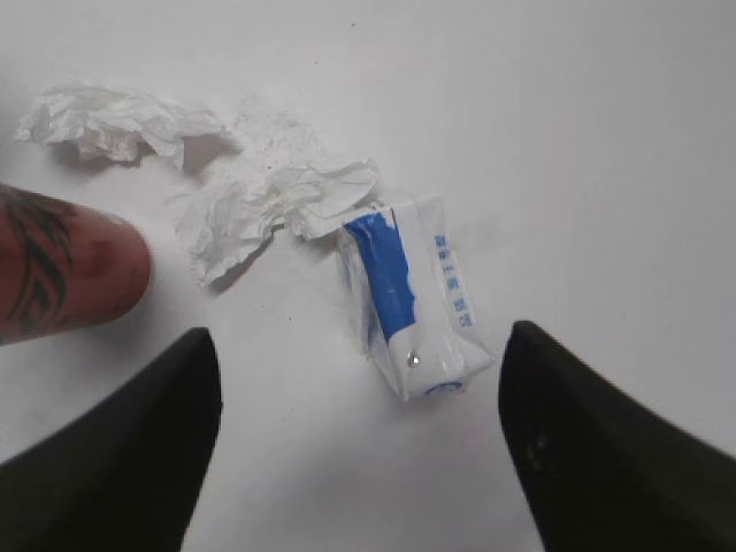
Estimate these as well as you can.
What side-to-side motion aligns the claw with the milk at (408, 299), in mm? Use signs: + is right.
16
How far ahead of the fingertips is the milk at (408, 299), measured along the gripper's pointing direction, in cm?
6.5
